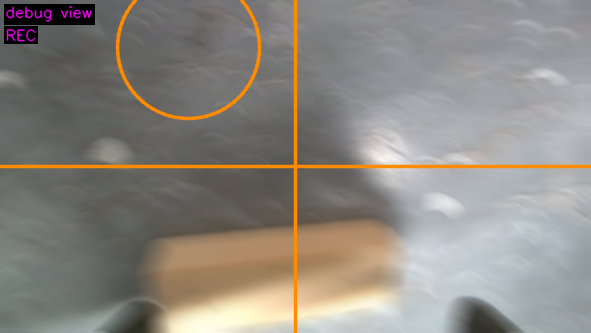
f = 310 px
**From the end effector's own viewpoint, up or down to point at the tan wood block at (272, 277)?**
The gripper should go up.

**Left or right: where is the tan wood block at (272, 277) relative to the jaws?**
That's left.

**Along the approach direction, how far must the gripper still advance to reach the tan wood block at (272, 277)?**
Close to 0.6cm.

